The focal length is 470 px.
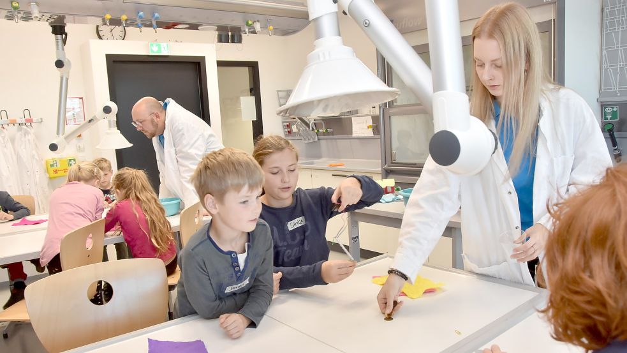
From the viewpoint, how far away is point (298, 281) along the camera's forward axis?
1.46 meters

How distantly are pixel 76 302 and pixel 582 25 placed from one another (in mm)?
3190

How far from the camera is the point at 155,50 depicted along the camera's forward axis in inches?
194

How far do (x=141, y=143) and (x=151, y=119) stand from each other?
6.27ft

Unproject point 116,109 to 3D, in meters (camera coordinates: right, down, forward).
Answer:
(-1.10, -0.37, 2.59)

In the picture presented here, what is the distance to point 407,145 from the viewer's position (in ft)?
13.7

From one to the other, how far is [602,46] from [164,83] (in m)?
4.24

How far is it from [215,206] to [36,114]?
4158mm

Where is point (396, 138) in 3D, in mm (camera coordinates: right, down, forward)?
(750, -341, 4211)

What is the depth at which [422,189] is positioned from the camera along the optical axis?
141cm

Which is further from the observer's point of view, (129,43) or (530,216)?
(129,43)

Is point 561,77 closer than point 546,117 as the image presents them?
No

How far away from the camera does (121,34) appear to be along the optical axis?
4.96m

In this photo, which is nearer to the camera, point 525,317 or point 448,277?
point 525,317

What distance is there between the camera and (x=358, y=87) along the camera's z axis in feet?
2.18

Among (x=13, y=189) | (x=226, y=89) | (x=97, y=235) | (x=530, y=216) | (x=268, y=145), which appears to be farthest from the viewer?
(x=226, y=89)

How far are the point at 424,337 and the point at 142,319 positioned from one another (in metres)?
0.94

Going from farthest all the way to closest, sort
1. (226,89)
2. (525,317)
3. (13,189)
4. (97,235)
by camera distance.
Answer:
(226,89) → (13,189) → (97,235) → (525,317)

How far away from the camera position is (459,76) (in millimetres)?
516

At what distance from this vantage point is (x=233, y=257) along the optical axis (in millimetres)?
1336

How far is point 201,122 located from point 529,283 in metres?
2.63

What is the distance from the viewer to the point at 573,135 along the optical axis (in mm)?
1358

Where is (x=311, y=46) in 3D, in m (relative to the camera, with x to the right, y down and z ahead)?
(-0.02, -1.63, 5.88)
